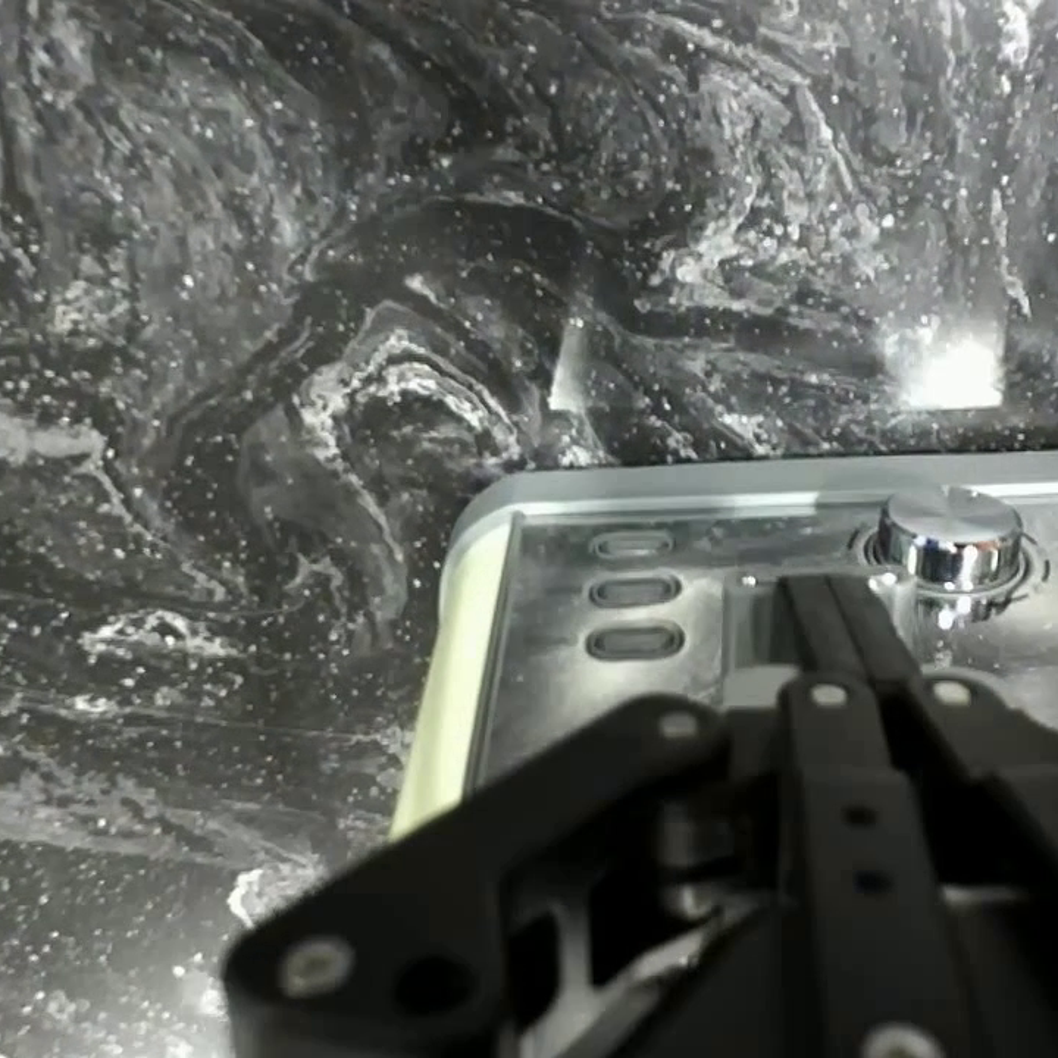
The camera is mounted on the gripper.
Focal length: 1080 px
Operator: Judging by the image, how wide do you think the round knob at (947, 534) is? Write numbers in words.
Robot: three centimetres
